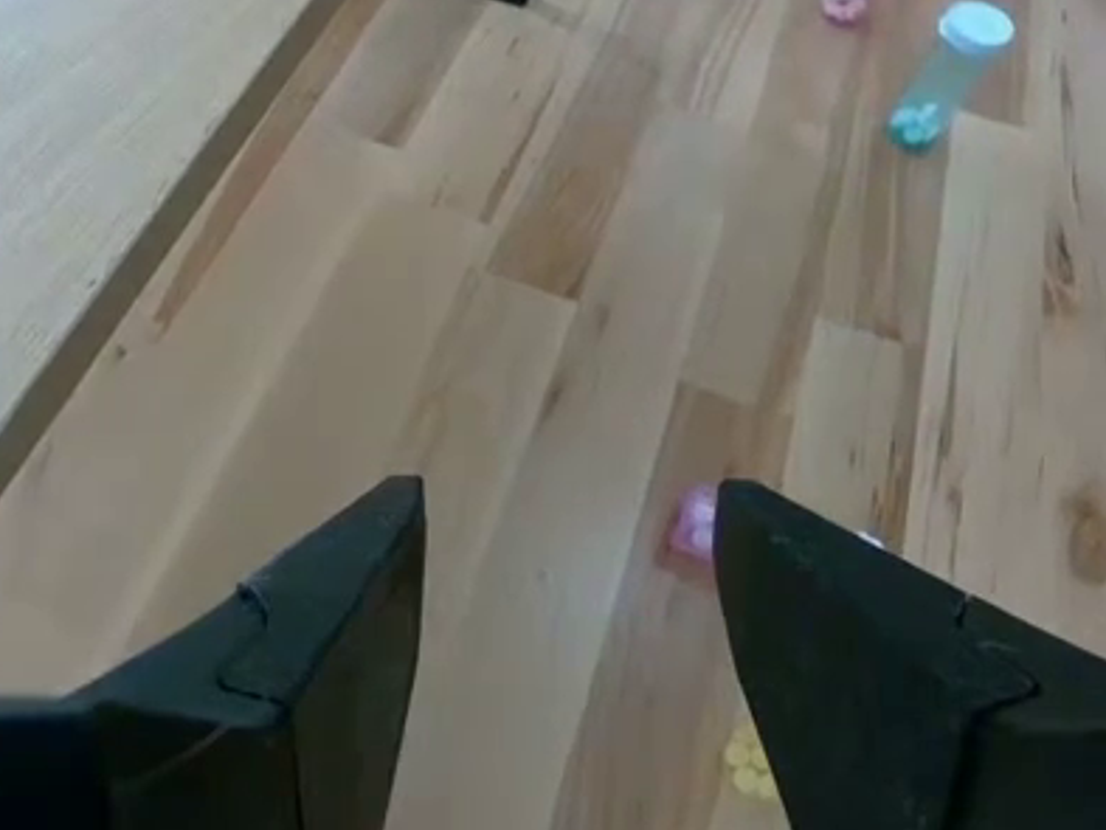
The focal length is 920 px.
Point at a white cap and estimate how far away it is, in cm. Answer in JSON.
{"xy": [977, 29], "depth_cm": 35.9}
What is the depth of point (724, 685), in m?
0.28
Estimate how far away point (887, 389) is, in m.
0.34
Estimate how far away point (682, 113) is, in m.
0.41
